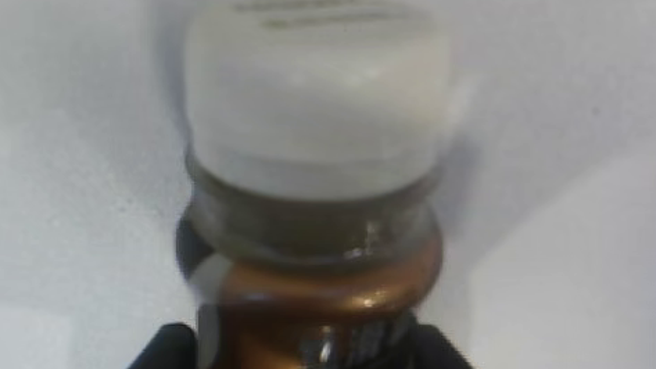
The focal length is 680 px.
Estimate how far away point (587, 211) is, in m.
0.119
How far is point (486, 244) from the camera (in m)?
0.124
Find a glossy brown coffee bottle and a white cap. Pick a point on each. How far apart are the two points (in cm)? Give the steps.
Glossy brown coffee bottle: pixel (311, 253), depth ≈ 8.0 cm
White cap: pixel (318, 93), depth ≈ 7.3 cm
Gap across the image ≈ 1.8 cm
Depth gap = 8.0 - 7.3 = 0.7 cm
Straight-line distance = √(gap across the image² + depth gap²) = √(1.8² + 0.7²) = 1.9 cm
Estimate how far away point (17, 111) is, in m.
0.116
